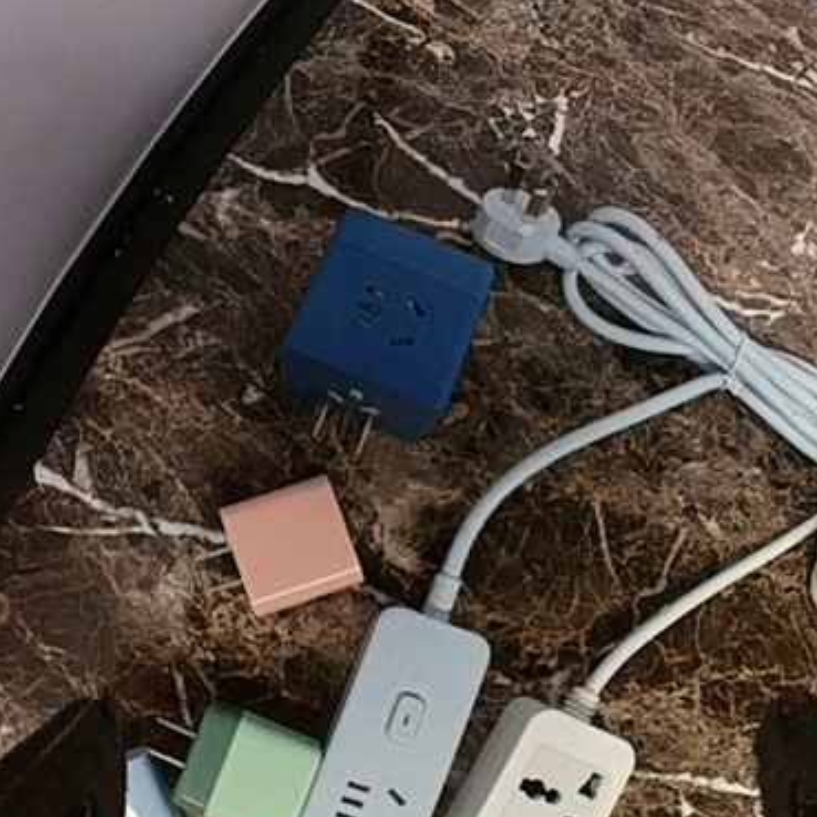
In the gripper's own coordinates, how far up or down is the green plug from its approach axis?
14.3 cm down in the wrist view.
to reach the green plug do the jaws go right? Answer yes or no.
no
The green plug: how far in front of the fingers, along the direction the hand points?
Roughly 8.7 cm ahead of the tips.
